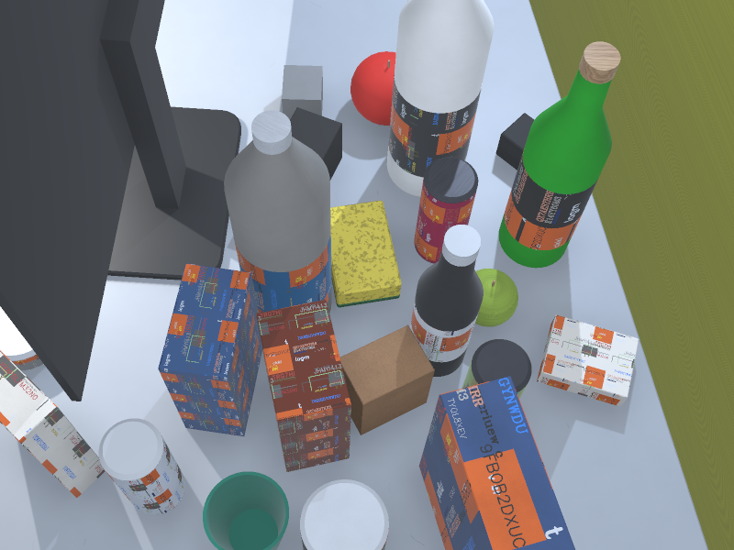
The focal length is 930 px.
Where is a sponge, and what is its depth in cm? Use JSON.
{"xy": [362, 255], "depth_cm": 97.3}
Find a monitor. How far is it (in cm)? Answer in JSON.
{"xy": [80, 166], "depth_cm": 75.4}
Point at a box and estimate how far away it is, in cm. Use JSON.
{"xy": [386, 379], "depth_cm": 84.9}
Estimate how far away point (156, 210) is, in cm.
101.7
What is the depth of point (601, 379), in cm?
92.4
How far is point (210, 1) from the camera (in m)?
1.169
